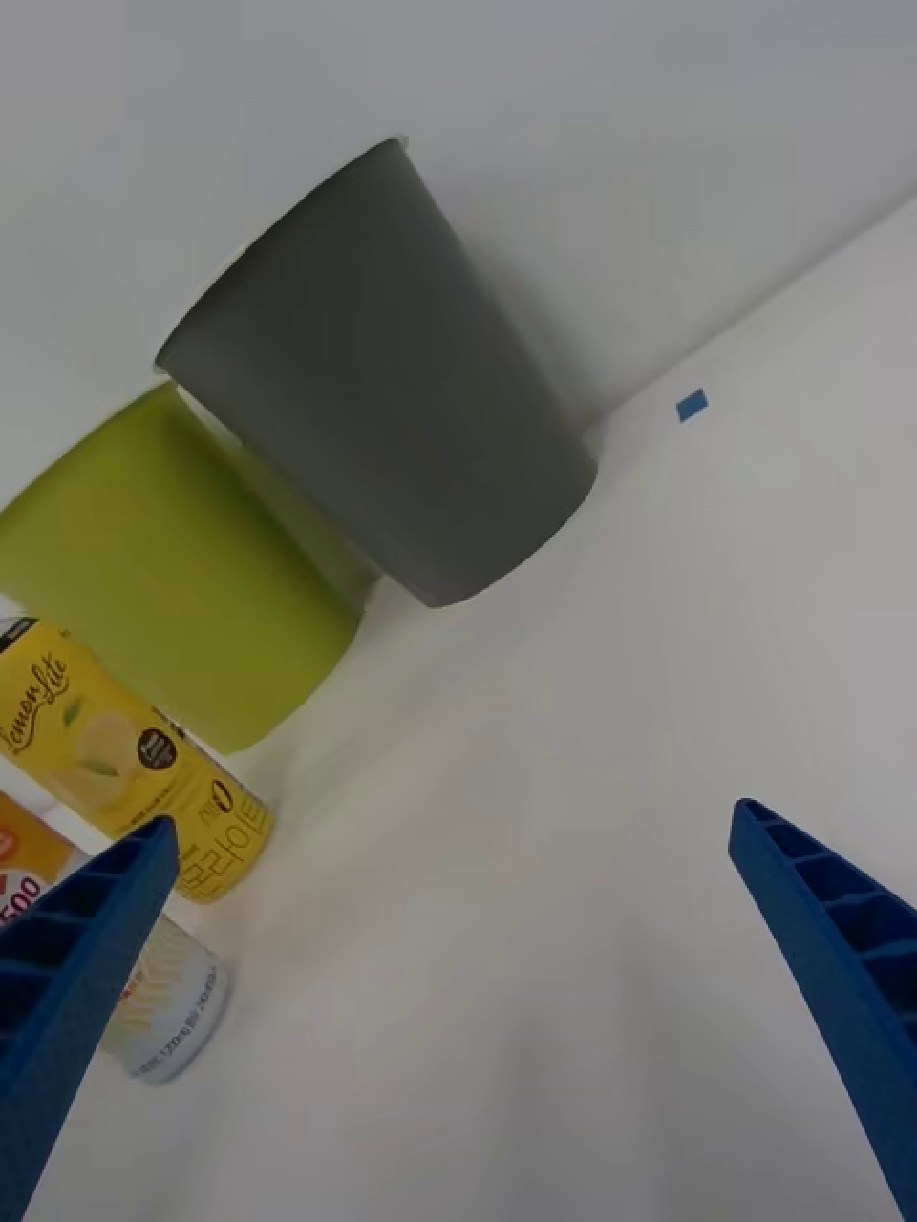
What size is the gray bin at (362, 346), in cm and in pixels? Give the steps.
True size ≈ 22.7 cm
Opposite edges: (261, 236), (554, 529)
Apparent size = √((554 - 261)² + (529 - 236)²) = 414 px
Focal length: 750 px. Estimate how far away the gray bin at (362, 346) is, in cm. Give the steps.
Depth = focal length × true size / apparent size = 750 × 22.7 / 414 = 41.1 cm
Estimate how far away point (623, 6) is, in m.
0.461
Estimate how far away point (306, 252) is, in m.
0.377
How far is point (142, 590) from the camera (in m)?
0.500
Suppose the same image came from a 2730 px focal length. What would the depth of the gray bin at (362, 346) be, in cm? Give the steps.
Depth = focal length × true size / apparent size = 2730 × 22.7 / 414 = 149.7 cm
